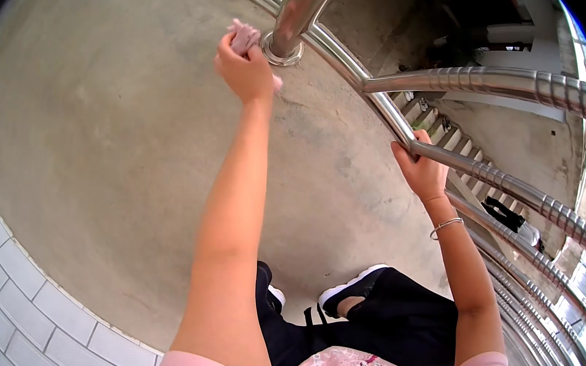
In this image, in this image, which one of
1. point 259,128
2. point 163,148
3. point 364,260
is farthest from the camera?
point 364,260

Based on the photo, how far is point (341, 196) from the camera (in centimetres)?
52.5

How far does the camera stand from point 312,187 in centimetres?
50.8

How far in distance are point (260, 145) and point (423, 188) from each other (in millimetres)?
263

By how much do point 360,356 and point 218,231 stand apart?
24.9 cm

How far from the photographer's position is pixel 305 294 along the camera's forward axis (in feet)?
2.028

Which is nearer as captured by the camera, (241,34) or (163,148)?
(241,34)

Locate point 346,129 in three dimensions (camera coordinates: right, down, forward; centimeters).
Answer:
(11.8, -11.8, 47.7)

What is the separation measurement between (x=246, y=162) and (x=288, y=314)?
59.0cm

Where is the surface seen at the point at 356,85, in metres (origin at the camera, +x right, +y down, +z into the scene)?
(0.090, -0.139, 0.288)

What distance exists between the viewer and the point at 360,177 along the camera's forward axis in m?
0.516

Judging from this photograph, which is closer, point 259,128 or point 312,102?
point 259,128

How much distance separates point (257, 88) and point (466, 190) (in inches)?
142.04

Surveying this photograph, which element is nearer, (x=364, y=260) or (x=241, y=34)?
(x=241, y=34)

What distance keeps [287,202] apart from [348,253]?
0.770 ft

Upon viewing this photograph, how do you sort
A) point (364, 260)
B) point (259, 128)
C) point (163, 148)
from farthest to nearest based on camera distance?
point (364, 260)
point (163, 148)
point (259, 128)

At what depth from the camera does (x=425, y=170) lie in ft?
1.034

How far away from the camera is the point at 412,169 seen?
0.322 meters

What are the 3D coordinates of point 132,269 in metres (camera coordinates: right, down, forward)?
(-0.450, 0.232, 0.477)

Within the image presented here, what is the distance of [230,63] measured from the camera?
11.39 inches

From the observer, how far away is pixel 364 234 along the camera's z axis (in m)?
0.579

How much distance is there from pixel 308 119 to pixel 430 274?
2.326 feet

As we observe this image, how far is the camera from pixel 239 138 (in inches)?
10.52
